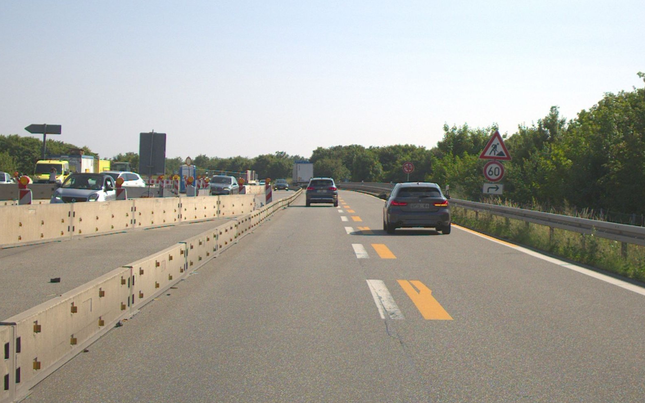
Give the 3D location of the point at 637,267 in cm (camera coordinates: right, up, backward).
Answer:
(509, -106, -2264)

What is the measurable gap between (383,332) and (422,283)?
6221mm

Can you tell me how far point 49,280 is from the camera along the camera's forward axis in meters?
19.8

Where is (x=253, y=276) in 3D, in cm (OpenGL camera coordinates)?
(-102, -111, -2084)

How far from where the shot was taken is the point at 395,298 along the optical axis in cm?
1735

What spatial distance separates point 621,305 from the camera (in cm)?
1685

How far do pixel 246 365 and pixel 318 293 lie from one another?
6931mm

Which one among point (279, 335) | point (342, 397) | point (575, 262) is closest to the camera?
point (342, 397)

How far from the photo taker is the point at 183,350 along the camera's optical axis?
11990 millimetres

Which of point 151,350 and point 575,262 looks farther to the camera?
point 575,262

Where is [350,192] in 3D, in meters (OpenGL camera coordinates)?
(1.54, 0.49, -76.04)

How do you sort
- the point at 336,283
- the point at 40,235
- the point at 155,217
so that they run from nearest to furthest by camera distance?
the point at 336,283, the point at 40,235, the point at 155,217

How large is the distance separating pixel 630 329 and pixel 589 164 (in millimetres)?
36384

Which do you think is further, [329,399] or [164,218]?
[164,218]

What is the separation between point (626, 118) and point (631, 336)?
113 ft

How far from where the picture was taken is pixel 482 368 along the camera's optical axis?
1103cm

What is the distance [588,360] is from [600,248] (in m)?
14.4

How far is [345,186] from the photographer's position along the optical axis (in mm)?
76340

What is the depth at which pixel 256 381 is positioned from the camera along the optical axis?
403 inches

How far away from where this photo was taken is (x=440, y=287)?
19.2 meters

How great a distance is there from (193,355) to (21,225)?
707 inches

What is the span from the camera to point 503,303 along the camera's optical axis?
55.4 feet

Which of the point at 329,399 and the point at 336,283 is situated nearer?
the point at 329,399
